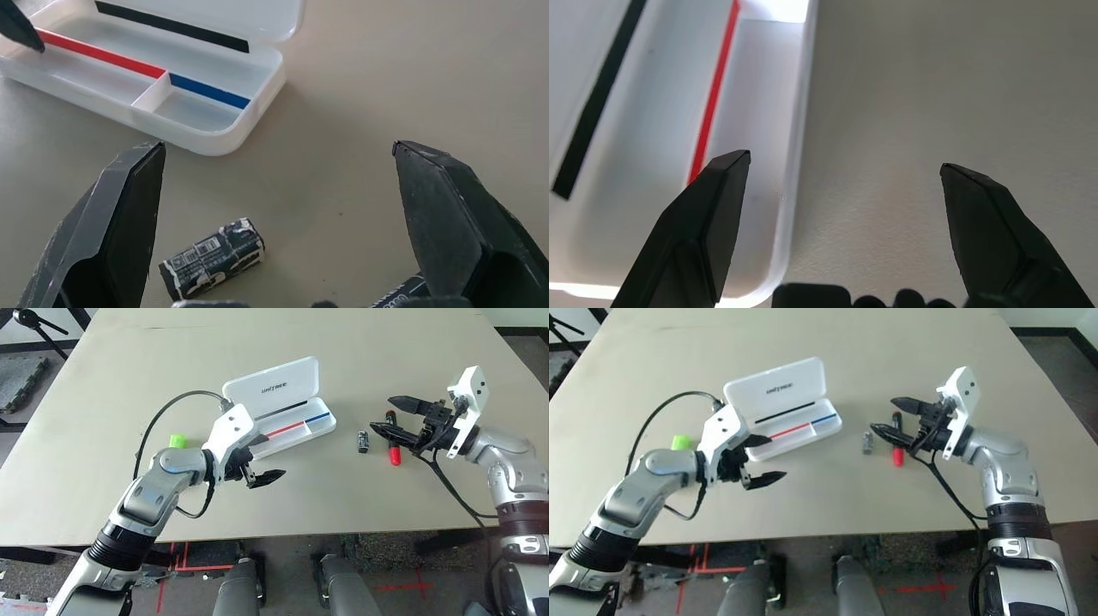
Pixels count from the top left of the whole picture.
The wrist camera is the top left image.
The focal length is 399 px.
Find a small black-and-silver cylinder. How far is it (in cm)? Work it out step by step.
Pixel: (214, 261)
Endpoints: (165, 285), (259, 235)
Span in pixels = √((259 − 165)² + (285 − 235)²) = 106 px
True span ≈ 4.3 cm
Depth = focal length × true span / span in pixels = 399 × 4.3 / 106 = 16.2 cm
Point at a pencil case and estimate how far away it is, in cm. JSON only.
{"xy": [185, 32], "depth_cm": 28.8}
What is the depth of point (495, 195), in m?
0.190
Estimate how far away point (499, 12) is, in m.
0.301
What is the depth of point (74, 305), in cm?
7.3
